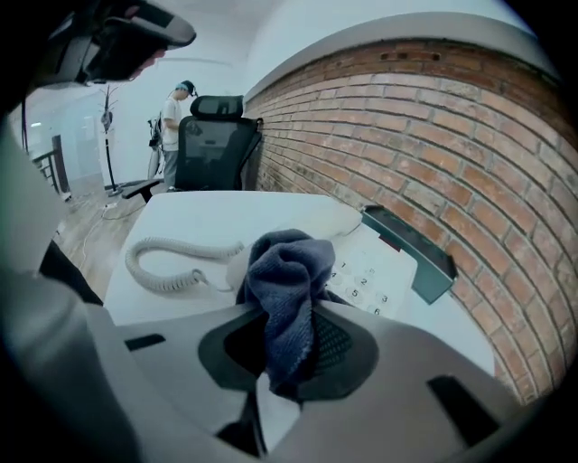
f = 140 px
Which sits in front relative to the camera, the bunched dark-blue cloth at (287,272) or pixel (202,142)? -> The bunched dark-blue cloth at (287,272), I think.
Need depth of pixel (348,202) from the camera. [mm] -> Somewhere near 502 millimetres.
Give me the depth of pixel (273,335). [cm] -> It's roughly 7.7 centimetres from the lens.
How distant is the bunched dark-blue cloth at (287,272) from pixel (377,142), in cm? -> Just about 51.2 centimetres.
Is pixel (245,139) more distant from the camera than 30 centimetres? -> Yes
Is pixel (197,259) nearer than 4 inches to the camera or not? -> No
